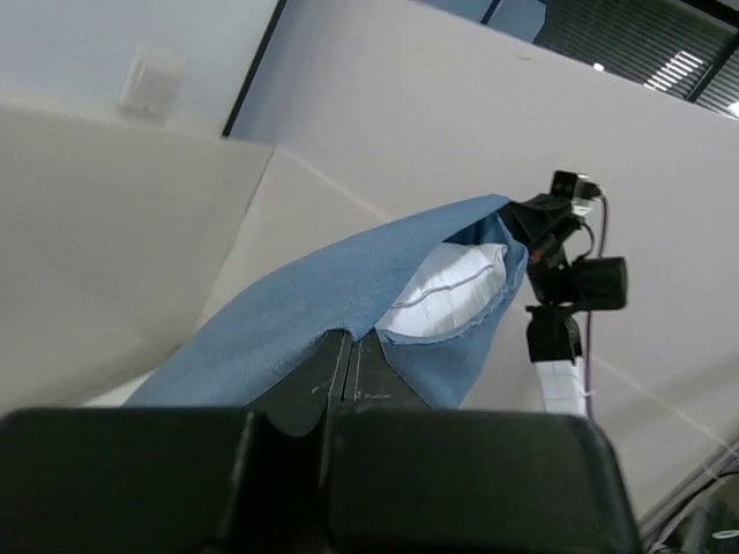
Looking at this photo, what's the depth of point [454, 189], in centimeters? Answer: ~80.7cm
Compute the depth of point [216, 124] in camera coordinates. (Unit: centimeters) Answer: ~82.8cm
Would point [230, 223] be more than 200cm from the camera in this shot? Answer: No
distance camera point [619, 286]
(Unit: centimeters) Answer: ~56.1cm
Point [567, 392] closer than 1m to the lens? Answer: Yes
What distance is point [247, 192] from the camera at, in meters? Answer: ~0.963m
